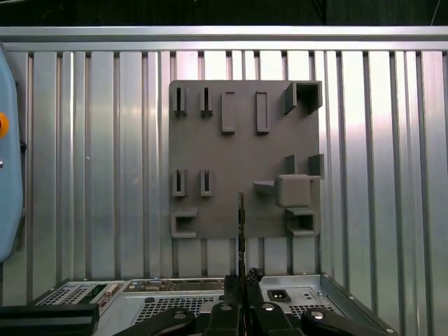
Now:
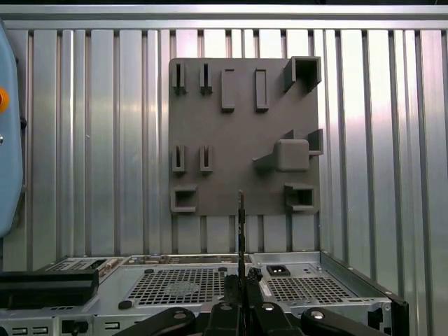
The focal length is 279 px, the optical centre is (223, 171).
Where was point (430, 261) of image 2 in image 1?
[431, 283]
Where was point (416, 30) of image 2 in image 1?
[417, 51]
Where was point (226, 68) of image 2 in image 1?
[226, 91]
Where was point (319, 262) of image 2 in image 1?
[320, 286]
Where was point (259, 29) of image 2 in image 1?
[259, 50]
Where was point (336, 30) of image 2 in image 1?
[337, 51]
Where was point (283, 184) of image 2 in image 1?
[284, 208]
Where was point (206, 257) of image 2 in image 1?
[206, 281]
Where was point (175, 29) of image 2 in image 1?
[175, 51]
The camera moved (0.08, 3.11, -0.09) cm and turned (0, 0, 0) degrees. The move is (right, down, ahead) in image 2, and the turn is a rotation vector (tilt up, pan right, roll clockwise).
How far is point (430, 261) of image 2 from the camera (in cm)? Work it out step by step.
Same point in image 1: (431, 283)
Lens distortion: small
With the camera's turn undone = (431, 283) rotated by (0, 0, 0) degrees = (431, 283)
Shift in y = 283 − 261 = 22 px
Pixels from centre = 283 − 171 = 112 px
Depth = (focal length × move down − pixels from centre × move ahead) / shift = (279 × 3.11 − 112 × (-0.09)) / 22 = (867.69 − (-10.08)) / 22 = 877.77 / 22 = 39.9 cm
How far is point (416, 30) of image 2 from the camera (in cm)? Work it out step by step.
Same point in image 1: (417, 51)
Lens distortion: small
With the camera's turn undone = (417, 51) rotated by (0, 0, 0) degrees = (417, 51)
Shift in y = 51 − 30 = 21 px
Pixels from centre = 51 − 171 = -120 px
Depth = (focal length × move down − pixels from centre × move ahead) / shift = (279 × 3.11 − (-120) × (-0.09)) / 21 = (867.69 − 10.8) / 21 = 856.89 / 21 = 40.8 cm
